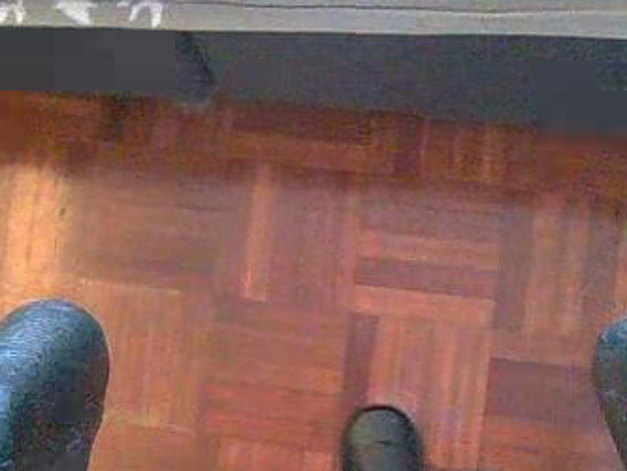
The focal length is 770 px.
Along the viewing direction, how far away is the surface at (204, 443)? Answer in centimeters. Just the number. 69.7
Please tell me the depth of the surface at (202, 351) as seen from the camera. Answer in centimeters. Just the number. 71.1
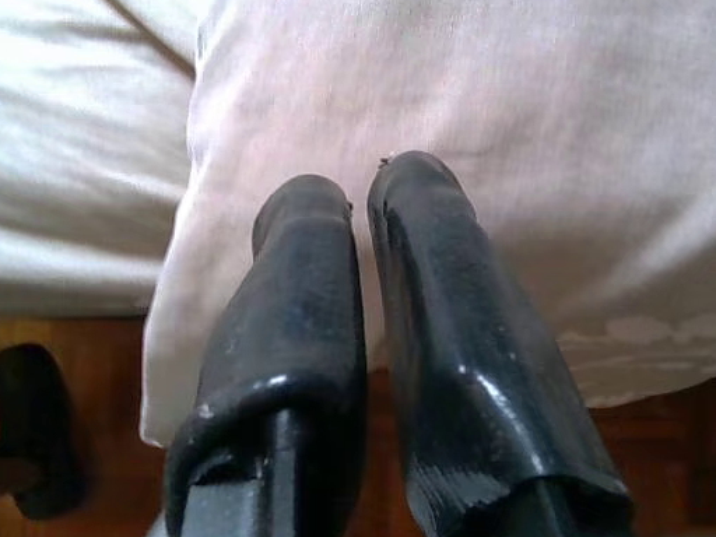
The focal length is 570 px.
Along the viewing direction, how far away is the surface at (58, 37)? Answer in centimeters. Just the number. 19.9
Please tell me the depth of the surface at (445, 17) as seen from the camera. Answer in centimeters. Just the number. 13.5
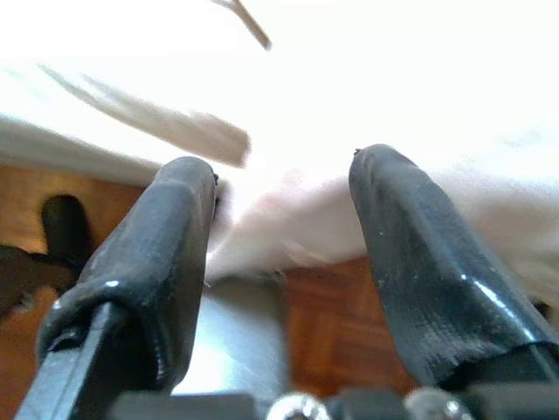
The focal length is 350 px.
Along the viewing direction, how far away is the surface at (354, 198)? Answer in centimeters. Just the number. 9.7
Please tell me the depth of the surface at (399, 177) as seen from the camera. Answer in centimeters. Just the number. 7.3
